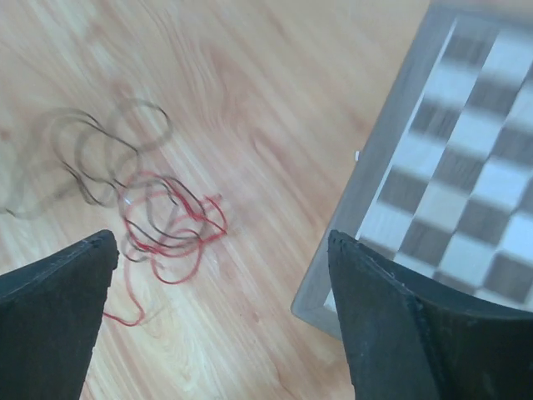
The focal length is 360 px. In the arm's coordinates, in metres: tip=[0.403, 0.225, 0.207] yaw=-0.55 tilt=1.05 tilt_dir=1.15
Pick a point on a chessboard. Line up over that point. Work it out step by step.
Chessboard: pixel (475, 216)
Going straight down, the gripper lands at: (277, 248)
Error right in the picture: about 0.157 m
Error up in the picture: about 0.022 m
Picture right, in the arm's axes = (cos(yaw), sin(yaw)) = (cos(-0.55), sin(-0.55)) = (0.853, -0.523)
Picture up, in the arm's axes = (-sin(yaw), cos(yaw)) = (0.523, 0.853)
Move = error right * picture right + error up * picture up = 0.157 * (0.853, -0.523) + 0.022 * (0.523, 0.853) = (0.145, -0.063) m
New position = tip + move = (0.403, 0.225) + (0.145, -0.063) = (0.548, 0.162) m
Length of the move = sqrt(0.145^2 + (-0.063)^2) = 0.158 m
Lined up before the move (within 0.02 m)? 0.158 >= 0.02, so no
